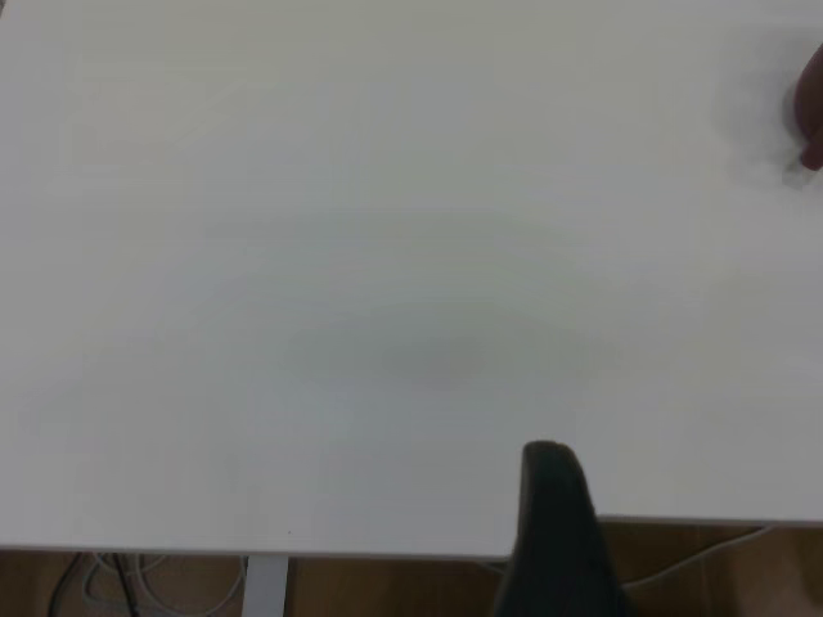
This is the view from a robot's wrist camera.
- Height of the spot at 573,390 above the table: 0 mm
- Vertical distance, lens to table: 457 mm
